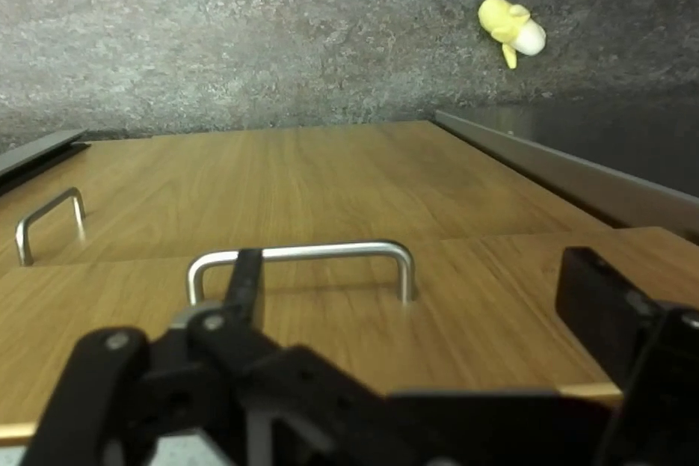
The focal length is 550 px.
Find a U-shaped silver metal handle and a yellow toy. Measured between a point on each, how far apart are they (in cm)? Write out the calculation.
U-shaped silver metal handle: at (376, 247), depth: about 25.0 cm
Yellow toy: at (508, 23), depth: about 88.3 cm
Difference in the image plane: about 42.5 cm
Depth difference = 88.3 - 25.0 = 63.3 cm
Total distance = sqrt(difference in the image plane^2 + depth difference^2) = sqrt(42.5^2 + 63.3^2) = 76.2 cm
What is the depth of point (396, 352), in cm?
22.2
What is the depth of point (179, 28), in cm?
92.1
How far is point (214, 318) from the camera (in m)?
0.116
